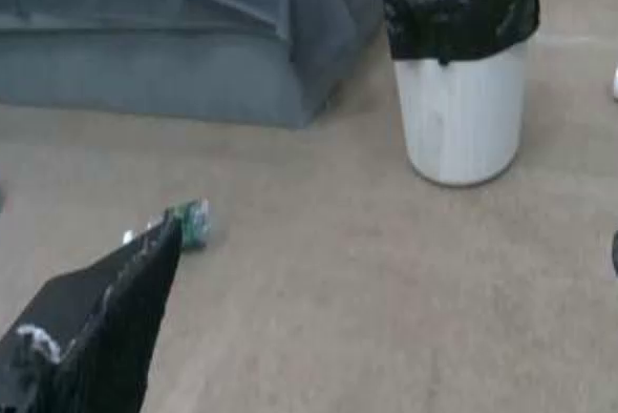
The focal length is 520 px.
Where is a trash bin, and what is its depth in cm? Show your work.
Position in the image: (461, 55)
Opposite edges: (394, 67), (525, 44)
Size in pixels = √((525 − 394)² + (67 − 44)²) = 133 px
Actual size ≈ 19.7 cm
Distance = focal length × actual size ÷ size in pixels = 520 × 19.7 ÷ 133 = 77.0 cm
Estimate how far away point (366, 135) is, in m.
1.038
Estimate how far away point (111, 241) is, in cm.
97.5
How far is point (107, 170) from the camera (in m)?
1.140
